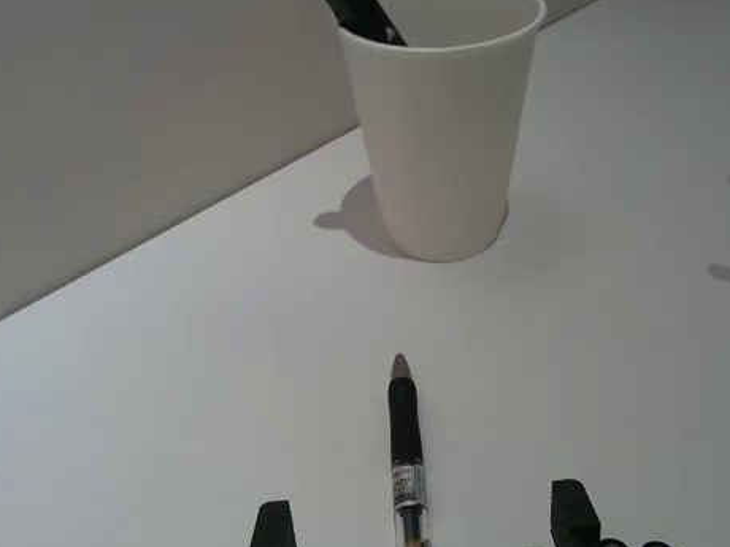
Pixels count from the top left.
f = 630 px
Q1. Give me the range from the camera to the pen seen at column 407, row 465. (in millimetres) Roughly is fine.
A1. 216

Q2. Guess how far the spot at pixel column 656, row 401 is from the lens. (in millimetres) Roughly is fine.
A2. 239

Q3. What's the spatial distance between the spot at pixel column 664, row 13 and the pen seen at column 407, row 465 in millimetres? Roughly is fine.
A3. 515

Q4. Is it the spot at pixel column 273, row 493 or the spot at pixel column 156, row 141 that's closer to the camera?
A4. spot at pixel column 273, row 493

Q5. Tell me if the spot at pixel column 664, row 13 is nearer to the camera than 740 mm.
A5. yep

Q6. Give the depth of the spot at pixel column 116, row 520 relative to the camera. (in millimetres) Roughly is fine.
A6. 224

